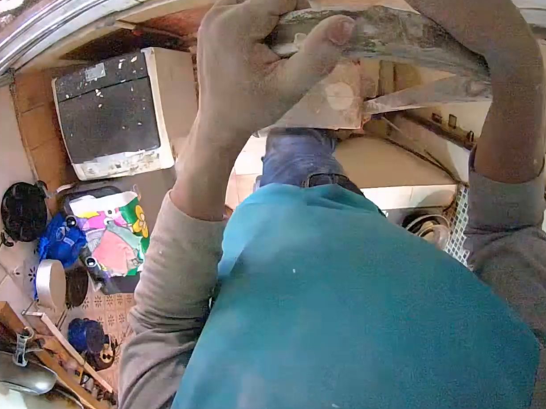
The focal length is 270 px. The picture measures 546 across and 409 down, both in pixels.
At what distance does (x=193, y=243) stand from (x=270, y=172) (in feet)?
1.229

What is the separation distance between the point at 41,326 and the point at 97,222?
0.601m

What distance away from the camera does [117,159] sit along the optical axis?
108.0cm

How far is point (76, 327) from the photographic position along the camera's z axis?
1.062 metres

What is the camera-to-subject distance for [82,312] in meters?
1.161

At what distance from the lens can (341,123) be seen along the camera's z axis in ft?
2.085

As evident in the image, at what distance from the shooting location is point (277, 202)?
1.196ft

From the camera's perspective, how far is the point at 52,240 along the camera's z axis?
98.0cm

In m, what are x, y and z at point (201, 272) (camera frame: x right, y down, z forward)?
(-0.064, 0.061, 0.233)

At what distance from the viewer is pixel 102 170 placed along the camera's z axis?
3.628 ft

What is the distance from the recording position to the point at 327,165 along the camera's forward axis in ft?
1.741

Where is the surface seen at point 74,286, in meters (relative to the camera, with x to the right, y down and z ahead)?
(-1.050, 0.427, 1.121)

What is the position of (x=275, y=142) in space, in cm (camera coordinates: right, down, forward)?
(0.8, -14.7, 63.7)

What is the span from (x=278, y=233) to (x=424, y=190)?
1.297 metres

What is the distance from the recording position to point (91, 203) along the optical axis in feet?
3.685
